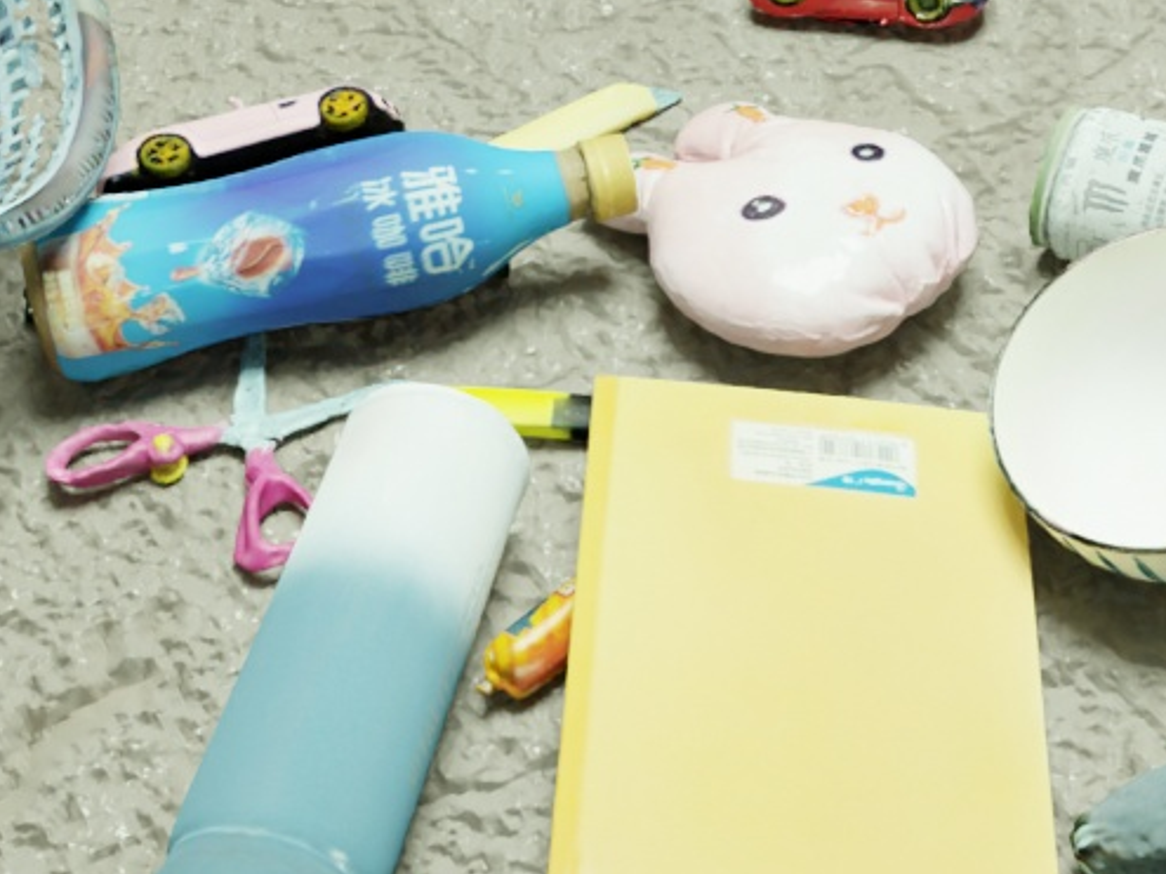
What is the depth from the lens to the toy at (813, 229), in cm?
80.8
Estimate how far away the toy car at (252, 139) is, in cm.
84.0
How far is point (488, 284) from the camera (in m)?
0.81
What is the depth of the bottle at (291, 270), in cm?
78.5
